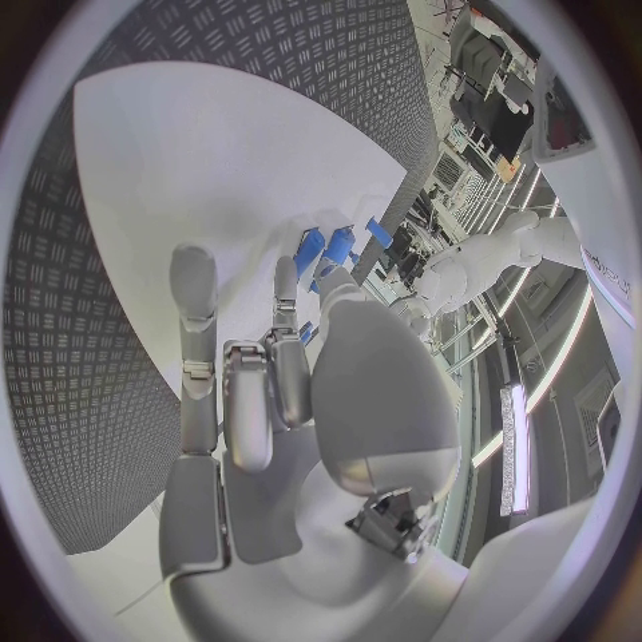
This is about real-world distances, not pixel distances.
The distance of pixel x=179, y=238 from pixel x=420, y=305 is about 42.0 cm.
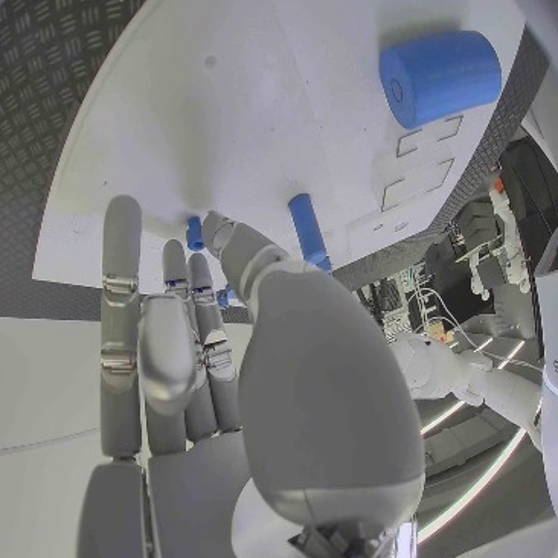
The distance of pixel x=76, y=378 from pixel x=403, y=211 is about 121.6 cm.
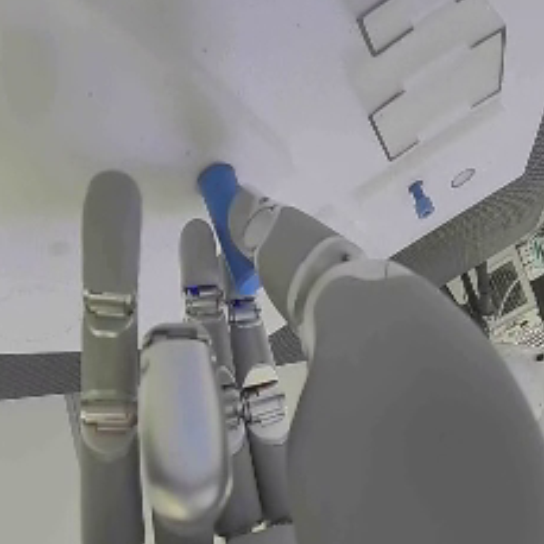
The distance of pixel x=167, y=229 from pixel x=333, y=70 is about 10.1 cm.
